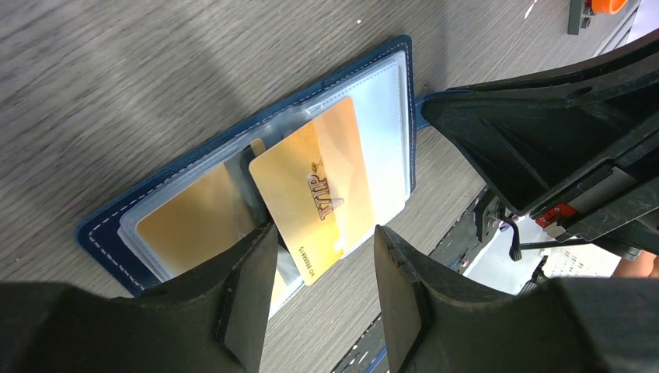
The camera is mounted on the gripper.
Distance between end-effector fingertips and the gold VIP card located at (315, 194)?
0.016 m

